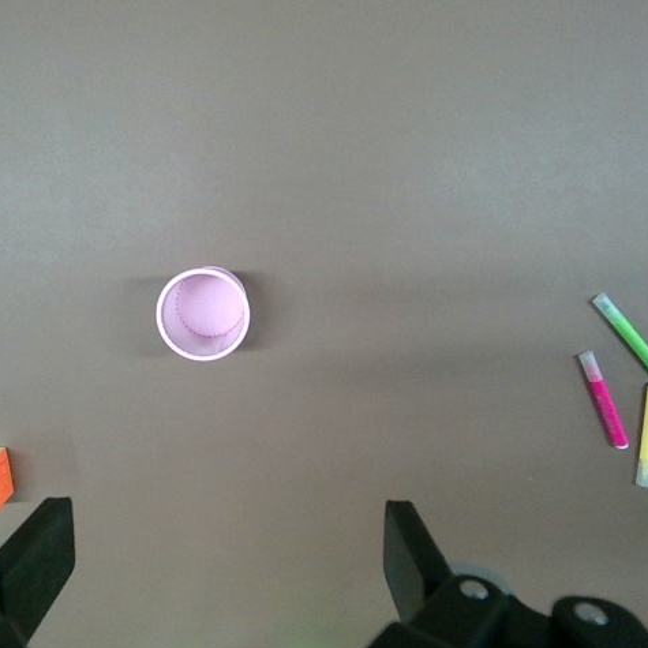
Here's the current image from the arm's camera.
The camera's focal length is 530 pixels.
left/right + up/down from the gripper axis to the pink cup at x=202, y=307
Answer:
Left 5.8 centimeters, up 5.3 centimeters
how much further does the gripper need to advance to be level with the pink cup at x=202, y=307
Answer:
43.2 centimeters
